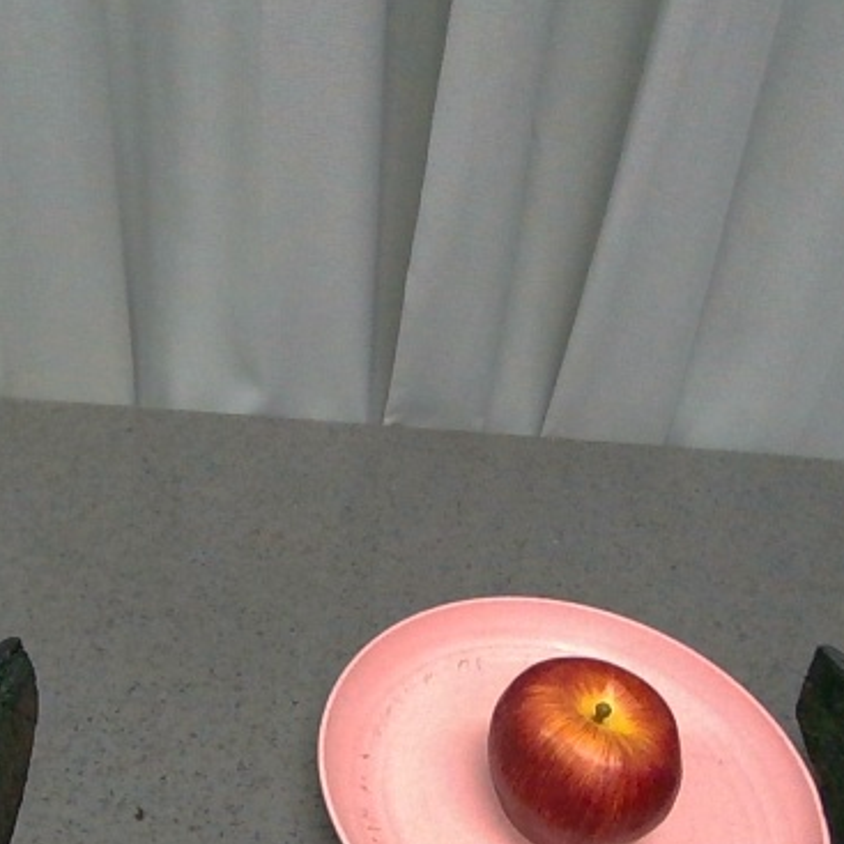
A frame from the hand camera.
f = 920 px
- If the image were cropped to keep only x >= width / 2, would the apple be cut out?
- No.
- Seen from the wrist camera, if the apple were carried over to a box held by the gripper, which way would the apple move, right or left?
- Left.
